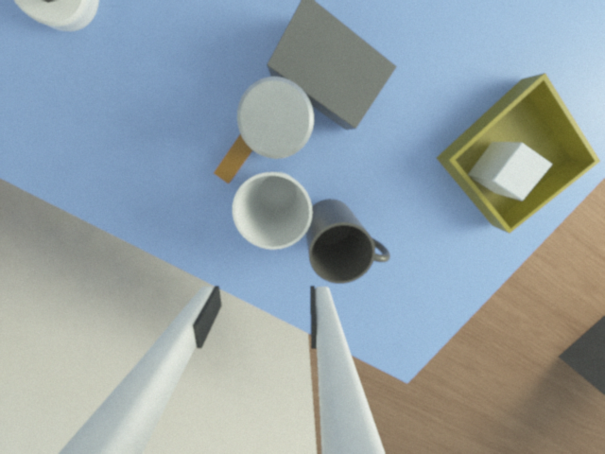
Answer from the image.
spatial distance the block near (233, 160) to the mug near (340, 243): 19.4 centimetres.
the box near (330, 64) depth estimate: 28.6 centimetres.
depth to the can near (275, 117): 25.9 centimetres.
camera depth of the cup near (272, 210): 39.7 centimetres.
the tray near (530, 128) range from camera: 37.2 centimetres.
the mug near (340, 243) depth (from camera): 41.0 centimetres.
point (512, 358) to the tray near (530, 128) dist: 165.5 centimetres.
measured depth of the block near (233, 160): 36.3 centimetres.
